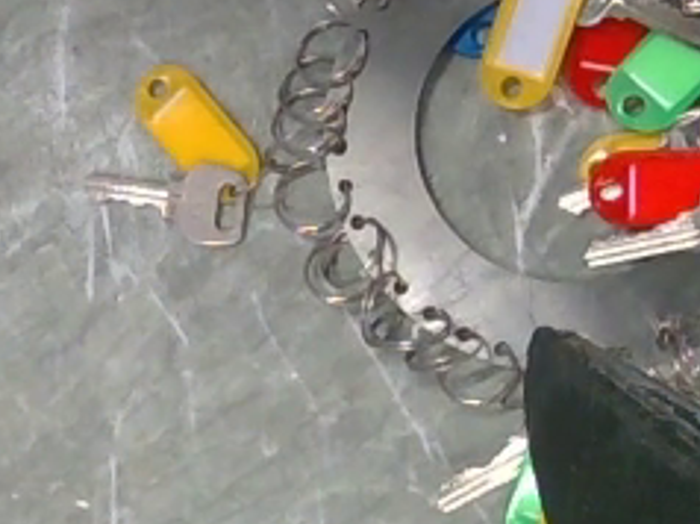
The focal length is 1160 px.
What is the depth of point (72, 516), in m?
0.358
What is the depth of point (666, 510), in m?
0.109
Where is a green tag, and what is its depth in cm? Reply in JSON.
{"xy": [666, 78], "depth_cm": 32.3}
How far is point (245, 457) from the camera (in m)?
0.348
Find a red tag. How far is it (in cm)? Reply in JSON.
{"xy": [598, 48], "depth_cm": 33.3}
